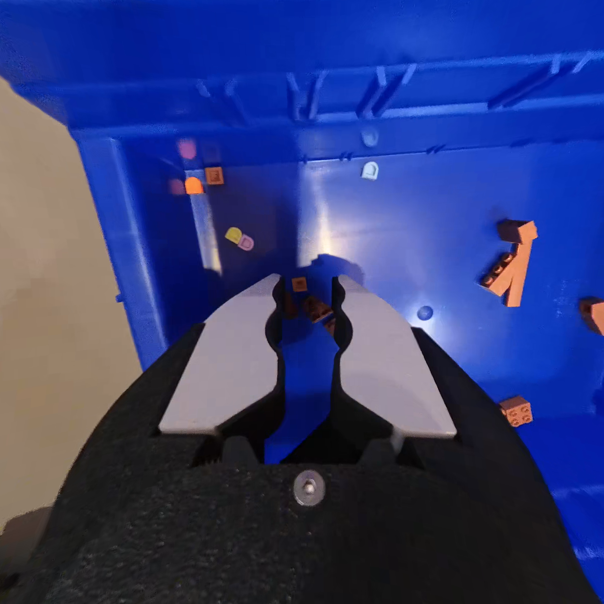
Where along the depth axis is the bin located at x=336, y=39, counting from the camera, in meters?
That's 0.056 meters.
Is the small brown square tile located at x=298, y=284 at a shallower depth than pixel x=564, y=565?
no
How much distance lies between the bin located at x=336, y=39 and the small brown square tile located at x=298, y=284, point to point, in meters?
Roughly 0.115 meters.
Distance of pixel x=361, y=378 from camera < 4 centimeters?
no
